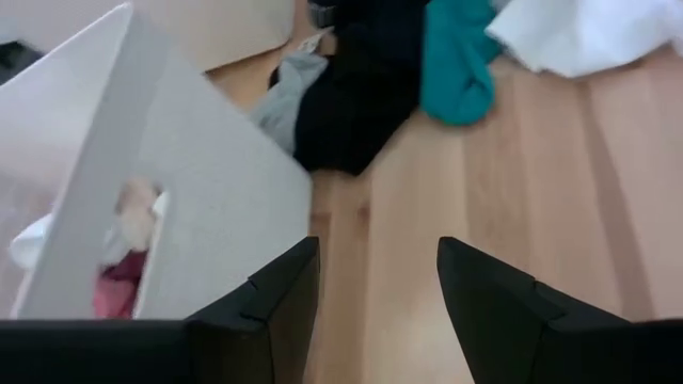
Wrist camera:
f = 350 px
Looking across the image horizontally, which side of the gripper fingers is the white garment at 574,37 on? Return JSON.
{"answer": "right"}

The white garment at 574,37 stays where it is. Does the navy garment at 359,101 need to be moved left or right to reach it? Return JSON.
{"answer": "right"}

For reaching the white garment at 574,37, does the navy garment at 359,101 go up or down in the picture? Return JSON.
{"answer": "up"}

